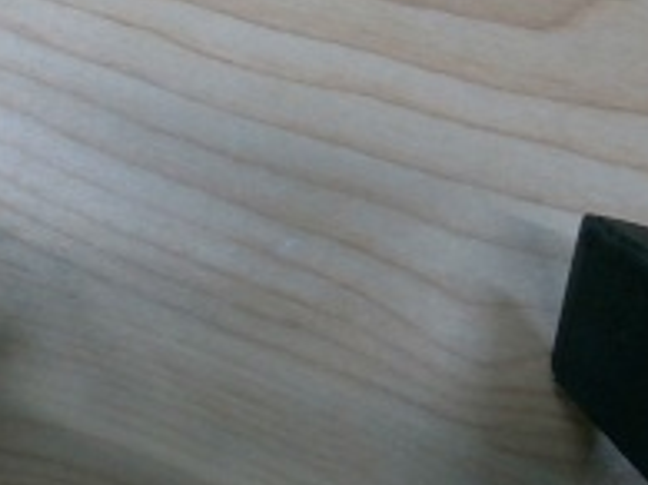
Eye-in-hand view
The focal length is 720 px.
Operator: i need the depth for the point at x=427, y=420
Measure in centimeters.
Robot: Around 10.2 cm.
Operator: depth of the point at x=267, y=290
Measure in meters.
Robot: Roughly 0.106 m.
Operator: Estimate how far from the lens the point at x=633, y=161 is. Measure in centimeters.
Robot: It's 12.5 cm away.
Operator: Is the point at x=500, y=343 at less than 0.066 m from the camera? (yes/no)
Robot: no
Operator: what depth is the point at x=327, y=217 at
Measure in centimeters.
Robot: That's 11.2 cm.
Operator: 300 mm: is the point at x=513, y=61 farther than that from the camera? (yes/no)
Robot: no
